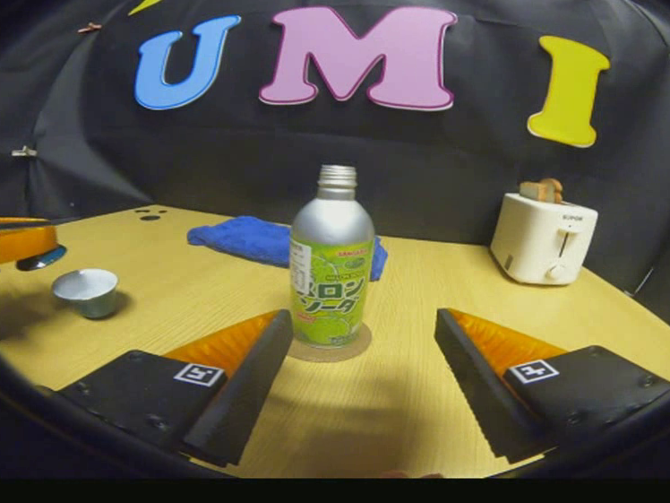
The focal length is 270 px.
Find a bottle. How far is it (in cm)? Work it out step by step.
Location: (333, 229)
Endpoints: (290, 254), (372, 259)
Size in the image = √((372 − 290)² + (259 − 254)²) = 82 px
True size ≈ 6.2 cm
Distance = focal length × true size / size in the image = 270 × 6.2 / 82 = 20.4 cm
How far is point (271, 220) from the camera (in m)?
0.589
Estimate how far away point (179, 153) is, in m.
0.532
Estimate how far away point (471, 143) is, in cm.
45.5
